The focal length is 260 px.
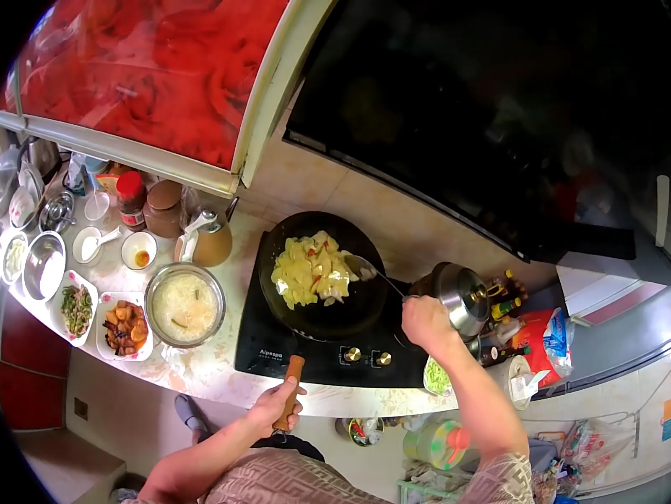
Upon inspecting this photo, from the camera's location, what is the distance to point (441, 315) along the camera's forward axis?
1.283ft

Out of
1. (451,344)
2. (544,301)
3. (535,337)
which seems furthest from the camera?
(544,301)

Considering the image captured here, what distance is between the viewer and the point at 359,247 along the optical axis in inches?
27.07

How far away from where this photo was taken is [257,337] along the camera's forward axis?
620mm

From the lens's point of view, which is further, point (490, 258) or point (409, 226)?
point (490, 258)

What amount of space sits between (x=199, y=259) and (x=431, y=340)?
1.902 feet

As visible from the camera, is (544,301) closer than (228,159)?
No

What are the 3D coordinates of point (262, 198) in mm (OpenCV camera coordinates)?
(-218, -156, 737)

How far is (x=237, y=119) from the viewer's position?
0.159 m

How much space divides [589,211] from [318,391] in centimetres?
105.3

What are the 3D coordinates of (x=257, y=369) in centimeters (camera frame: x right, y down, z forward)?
(-19.7, 28.7, 57.0)

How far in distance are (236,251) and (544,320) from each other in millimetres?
1098

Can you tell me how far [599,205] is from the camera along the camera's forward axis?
575 millimetres

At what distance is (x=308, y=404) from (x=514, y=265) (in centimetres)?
91.5

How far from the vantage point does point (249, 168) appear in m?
0.217

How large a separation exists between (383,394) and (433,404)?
8.03 inches

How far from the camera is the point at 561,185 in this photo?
0.659 meters

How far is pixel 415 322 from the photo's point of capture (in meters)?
0.392

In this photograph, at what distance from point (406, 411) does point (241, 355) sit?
0.512m

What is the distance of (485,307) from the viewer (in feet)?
2.086

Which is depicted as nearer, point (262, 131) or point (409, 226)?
point (262, 131)

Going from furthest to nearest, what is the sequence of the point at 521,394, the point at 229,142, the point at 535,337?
the point at 535,337, the point at 521,394, the point at 229,142

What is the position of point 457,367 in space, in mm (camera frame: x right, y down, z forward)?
(175, 170, 320)
